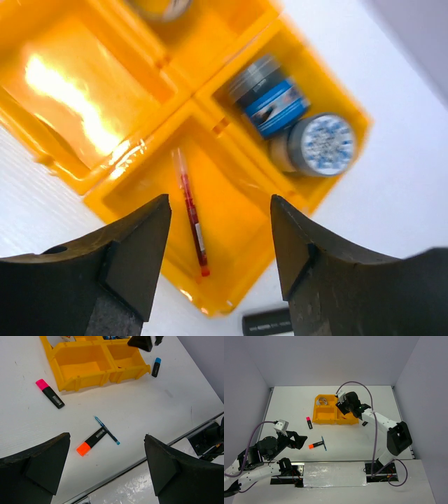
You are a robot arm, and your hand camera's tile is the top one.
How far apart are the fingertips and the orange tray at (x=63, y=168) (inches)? 4.9 in, roughly.
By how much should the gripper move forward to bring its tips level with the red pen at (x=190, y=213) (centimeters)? Estimated 6.7 cm.
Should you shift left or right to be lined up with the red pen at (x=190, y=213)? Left!
